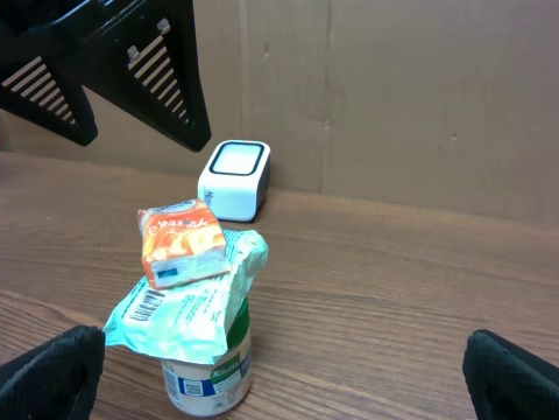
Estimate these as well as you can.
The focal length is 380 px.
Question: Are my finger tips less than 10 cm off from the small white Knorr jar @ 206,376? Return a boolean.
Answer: false

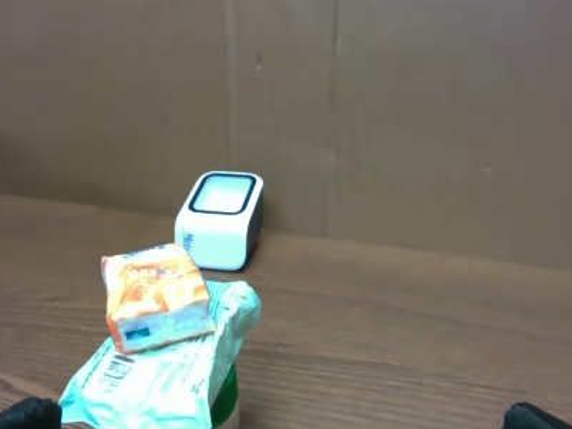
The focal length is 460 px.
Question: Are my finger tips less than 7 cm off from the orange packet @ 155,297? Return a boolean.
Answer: false

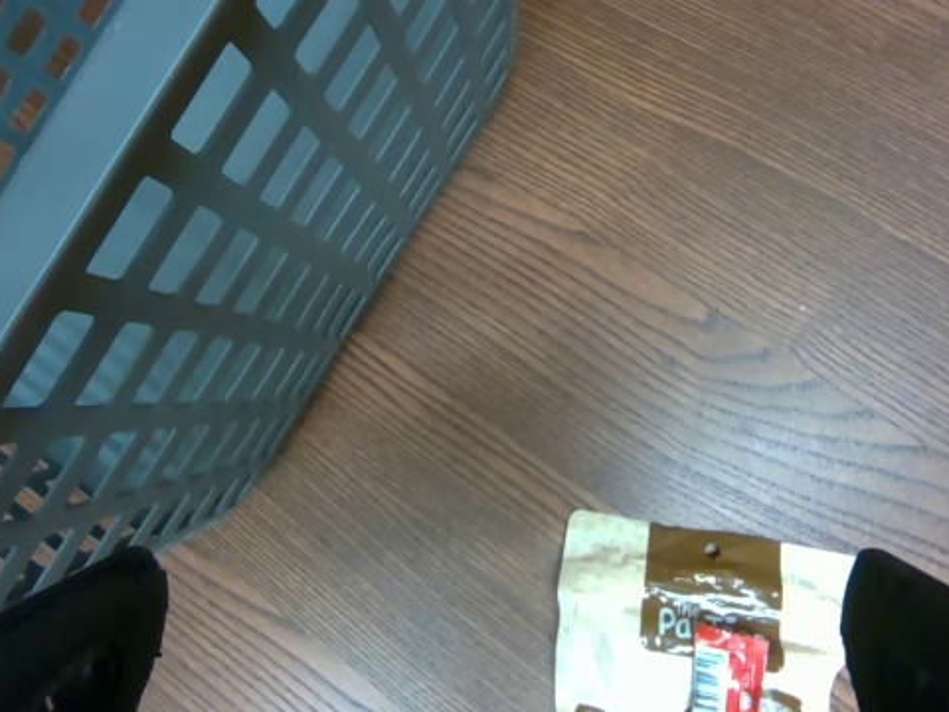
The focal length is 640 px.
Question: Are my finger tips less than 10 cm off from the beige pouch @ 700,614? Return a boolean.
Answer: false

